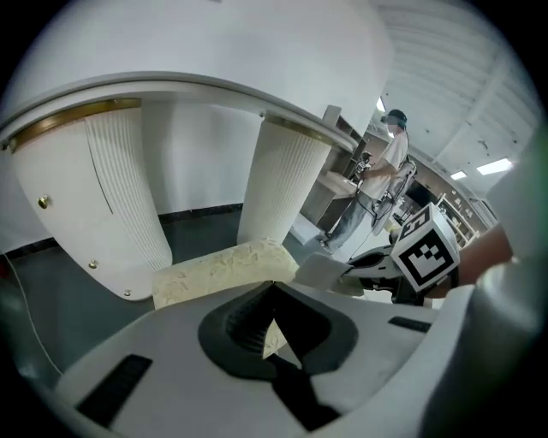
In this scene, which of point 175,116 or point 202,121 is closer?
point 175,116

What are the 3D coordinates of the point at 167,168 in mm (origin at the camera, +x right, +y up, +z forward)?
(-579, 274, 572)

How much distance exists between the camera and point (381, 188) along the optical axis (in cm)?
105.1

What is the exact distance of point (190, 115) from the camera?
0.479 metres

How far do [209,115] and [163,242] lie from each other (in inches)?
26.63

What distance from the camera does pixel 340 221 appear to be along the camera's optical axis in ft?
4.765

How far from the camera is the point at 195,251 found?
71.4cm

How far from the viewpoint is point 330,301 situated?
2.81 inches

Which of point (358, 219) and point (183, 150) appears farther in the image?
point (358, 219)

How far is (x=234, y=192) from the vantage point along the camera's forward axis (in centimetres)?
96.3

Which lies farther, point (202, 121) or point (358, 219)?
point (358, 219)

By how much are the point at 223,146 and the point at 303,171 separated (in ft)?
1.762

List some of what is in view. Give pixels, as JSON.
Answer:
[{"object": "ribbed pedestal", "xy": [129, 197]}]

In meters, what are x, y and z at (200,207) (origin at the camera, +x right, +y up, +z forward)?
(-0.518, 0.074, 0.864)

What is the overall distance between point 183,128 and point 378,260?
884 mm

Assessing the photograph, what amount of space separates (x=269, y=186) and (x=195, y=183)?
1.781 feet

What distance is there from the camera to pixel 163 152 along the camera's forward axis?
1.677ft

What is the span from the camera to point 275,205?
0.542 m
